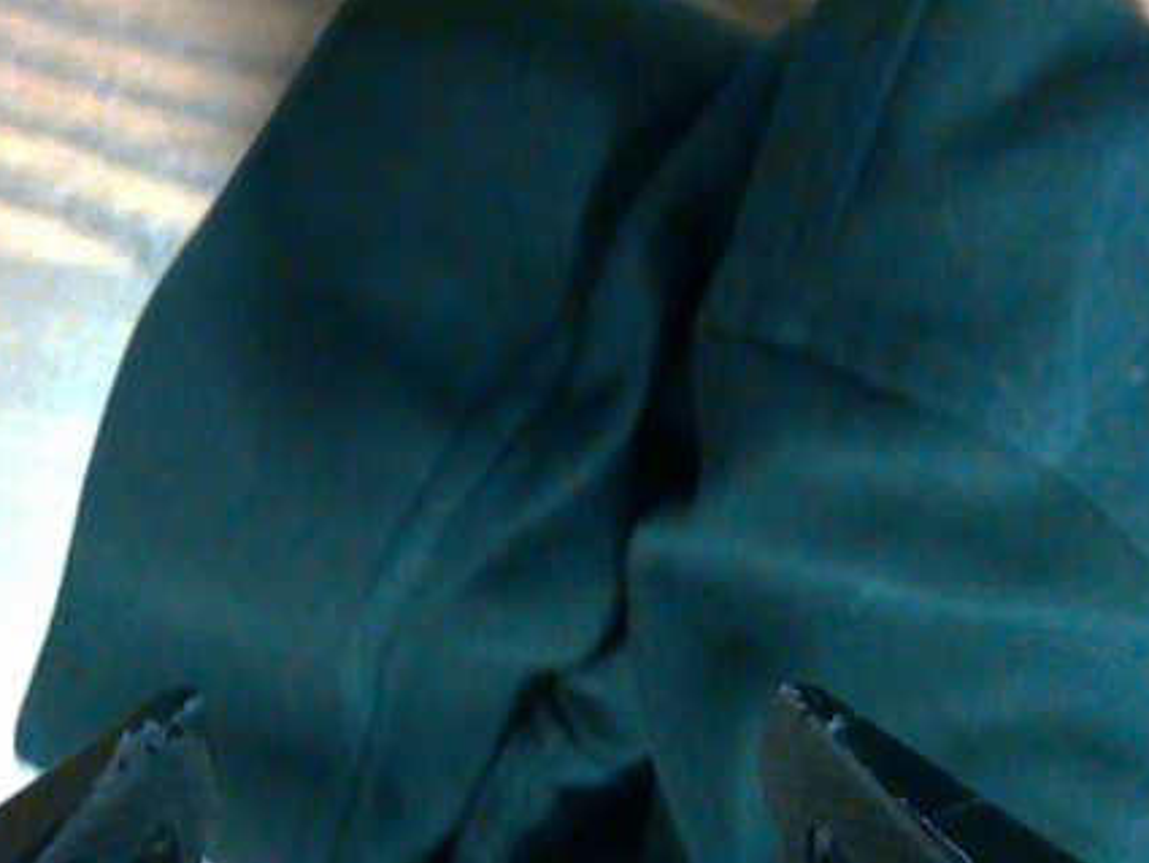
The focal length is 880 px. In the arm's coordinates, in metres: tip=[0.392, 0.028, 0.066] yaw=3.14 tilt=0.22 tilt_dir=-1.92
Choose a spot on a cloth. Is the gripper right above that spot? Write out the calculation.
Cloth: pixel (717, 363)
Going straight down, the gripper lands at: (461, 529)
Gap right in the picture: about 0.044 m
Gap up in the picture: about 0.028 m
Picture right, in the arm's axes = (cos(yaw), sin(yaw)) = (cos(3.14), sin(3.14)) = (-1.000, 0.002)
Picture up, in the arm's axes = (-sin(yaw), cos(yaw)) = (-0.002, -1.000)
Move = gap right * picture right + gap up * picture up = 0.044 * (-1.000, 0.002) + 0.028 * (-0.002, -1.000) = (-0.044, -0.028) m
New position = tip + move = (0.392, 0.028) + (-0.044, -0.028) = (0.348, 0.000) m
Distance to move = sqrt((-0.044)^2 + (-0.028)^2) = 0.052 m
Lined up (within 0.02 m)? 0.052 >= 0.02, so no
